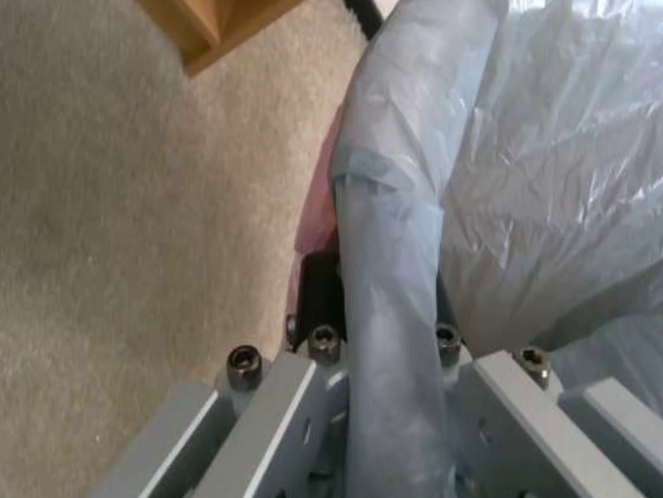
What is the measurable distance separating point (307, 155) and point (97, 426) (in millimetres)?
401

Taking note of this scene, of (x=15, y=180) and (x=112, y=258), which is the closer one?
(x=15, y=180)

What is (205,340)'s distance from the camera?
46.3cm

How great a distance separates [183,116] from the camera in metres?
0.453

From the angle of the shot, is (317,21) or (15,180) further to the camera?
(317,21)

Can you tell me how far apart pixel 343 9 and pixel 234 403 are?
0.757m

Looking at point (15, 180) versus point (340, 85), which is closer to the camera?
point (15, 180)

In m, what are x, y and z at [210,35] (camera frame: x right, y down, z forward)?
(-0.127, -0.168, 0.410)

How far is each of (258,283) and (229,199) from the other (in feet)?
0.308

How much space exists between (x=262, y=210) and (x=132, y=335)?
0.705ft

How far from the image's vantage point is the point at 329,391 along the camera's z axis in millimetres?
97

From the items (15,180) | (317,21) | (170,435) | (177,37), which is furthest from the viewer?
(317,21)

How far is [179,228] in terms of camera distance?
0.443 meters

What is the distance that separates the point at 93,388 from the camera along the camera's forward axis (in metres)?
0.362

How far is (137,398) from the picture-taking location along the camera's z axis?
0.393 metres

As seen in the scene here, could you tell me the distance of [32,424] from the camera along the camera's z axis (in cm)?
32.3

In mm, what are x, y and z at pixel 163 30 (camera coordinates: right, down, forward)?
(-189, -184, 436)

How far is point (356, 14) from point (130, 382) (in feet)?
2.093

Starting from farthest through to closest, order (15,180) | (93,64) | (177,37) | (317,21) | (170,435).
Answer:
(317,21)
(177,37)
(93,64)
(15,180)
(170,435)

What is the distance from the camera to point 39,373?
1.080 ft

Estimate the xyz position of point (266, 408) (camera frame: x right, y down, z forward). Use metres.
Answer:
(-0.013, 0.024, 0.079)

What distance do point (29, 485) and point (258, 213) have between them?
0.323 metres

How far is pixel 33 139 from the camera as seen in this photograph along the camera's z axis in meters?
0.334
